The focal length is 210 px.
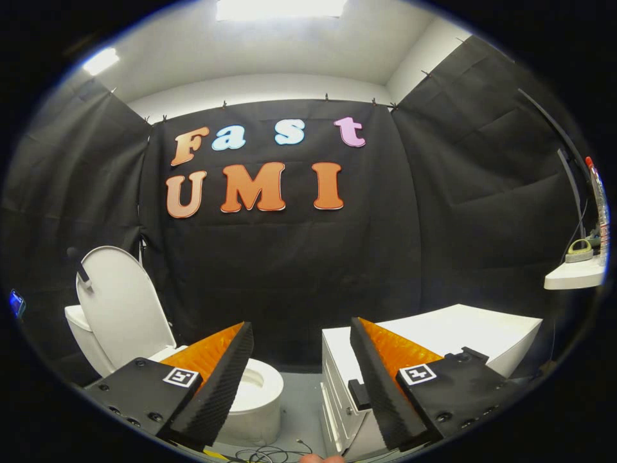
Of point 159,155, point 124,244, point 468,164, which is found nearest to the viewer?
point 468,164

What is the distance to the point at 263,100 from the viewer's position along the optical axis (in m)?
1.415

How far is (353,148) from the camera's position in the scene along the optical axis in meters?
1.256

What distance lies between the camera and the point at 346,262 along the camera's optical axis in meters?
1.202

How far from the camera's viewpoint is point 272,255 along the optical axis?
121.2 centimetres

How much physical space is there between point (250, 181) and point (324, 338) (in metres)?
1.070

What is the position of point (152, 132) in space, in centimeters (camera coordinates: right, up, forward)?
(-141.7, 107.1, 131.2)

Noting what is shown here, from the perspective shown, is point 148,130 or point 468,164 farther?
point 148,130

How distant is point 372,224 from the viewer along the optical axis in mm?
1211

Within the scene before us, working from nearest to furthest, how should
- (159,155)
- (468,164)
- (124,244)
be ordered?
1. (468,164)
2. (124,244)
3. (159,155)

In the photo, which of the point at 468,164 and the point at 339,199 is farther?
the point at 339,199

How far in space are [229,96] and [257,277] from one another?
70.63 inches

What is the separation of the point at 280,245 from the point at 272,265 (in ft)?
0.468

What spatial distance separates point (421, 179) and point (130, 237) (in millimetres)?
2022

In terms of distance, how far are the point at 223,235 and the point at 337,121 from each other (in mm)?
1170

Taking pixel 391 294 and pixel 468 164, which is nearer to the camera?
pixel 468 164

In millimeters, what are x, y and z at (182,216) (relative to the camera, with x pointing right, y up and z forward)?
(-844, 126, 1240)

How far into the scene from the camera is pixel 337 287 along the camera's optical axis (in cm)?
119.7

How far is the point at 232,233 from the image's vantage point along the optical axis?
122.1 centimetres

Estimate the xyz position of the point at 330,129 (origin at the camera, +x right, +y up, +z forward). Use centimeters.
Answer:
(14.9, 79.6, 127.5)

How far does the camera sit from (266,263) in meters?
1.210

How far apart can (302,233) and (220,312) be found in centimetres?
81.2

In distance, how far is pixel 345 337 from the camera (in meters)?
0.528
